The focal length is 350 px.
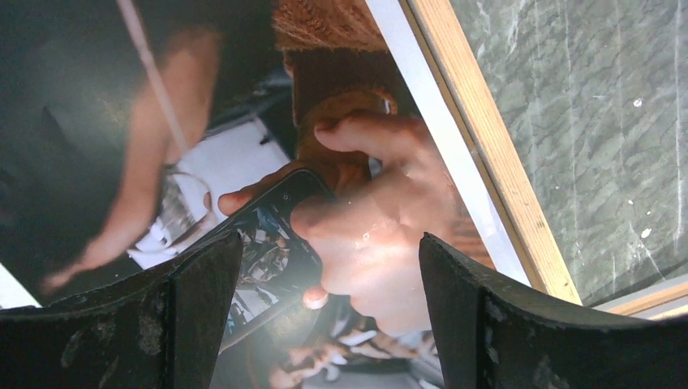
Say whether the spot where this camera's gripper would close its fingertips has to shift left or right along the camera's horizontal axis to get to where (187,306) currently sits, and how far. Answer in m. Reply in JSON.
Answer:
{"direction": "left", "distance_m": 0.038}

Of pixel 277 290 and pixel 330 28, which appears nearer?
pixel 330 28

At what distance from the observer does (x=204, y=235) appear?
22.1 centimetres

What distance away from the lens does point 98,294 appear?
81 millimetres

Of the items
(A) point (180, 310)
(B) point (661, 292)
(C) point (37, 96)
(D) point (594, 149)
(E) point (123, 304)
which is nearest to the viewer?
(E) point (123, 304)

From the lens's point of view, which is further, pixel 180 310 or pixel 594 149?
pixel 594 149

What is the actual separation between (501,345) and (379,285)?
168 mm

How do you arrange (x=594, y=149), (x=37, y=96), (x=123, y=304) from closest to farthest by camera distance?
(x=123, y=304), (x=37, y=96), (x=594, y=149)

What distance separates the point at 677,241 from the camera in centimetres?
25.7

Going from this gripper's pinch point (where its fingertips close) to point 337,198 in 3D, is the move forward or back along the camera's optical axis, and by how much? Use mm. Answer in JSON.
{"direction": "forward", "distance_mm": 74}

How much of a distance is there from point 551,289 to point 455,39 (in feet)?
0.61

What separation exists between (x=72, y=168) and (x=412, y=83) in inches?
8.30

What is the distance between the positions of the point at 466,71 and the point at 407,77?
0.04m

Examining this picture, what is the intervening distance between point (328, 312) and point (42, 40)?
233mm

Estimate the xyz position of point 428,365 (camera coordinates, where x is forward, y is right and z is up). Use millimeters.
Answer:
(255, 63, -124)

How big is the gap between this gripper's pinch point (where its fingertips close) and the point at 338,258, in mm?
86

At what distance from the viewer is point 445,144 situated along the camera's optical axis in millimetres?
222

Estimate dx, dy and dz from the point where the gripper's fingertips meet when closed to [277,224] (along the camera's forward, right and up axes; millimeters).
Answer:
(74, -35, 0)

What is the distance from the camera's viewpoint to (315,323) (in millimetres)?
240

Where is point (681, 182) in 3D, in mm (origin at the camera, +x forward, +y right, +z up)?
(247, 241, 10)

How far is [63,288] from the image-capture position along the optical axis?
0.726 ft

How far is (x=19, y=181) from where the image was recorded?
0.678 feet

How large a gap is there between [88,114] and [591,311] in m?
0.25

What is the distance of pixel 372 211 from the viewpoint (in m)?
0.23

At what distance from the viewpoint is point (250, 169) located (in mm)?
215

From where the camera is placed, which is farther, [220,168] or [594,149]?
[594,149]

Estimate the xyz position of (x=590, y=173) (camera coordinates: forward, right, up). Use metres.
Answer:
(0.240, 0.171, 0.016)
